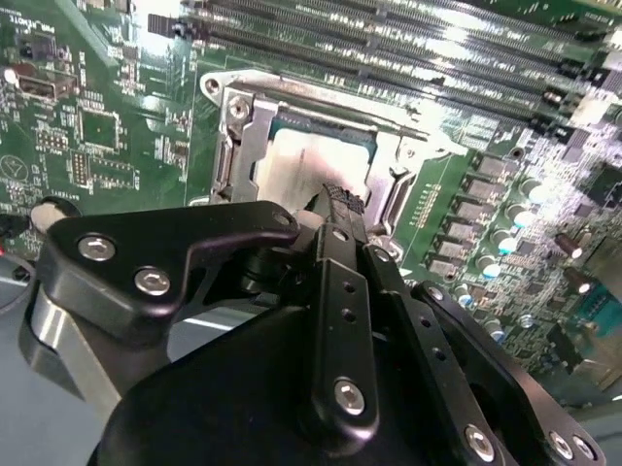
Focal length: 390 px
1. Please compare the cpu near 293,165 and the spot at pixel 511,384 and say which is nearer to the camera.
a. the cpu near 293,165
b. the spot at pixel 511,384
b
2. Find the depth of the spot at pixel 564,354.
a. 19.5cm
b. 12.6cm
a
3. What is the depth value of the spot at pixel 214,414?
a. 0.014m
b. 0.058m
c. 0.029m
b
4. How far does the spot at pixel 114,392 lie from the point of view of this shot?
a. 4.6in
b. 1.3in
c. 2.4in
c
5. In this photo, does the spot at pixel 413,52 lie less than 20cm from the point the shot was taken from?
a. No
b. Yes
b
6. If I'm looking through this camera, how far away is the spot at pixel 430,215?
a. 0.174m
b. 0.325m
a
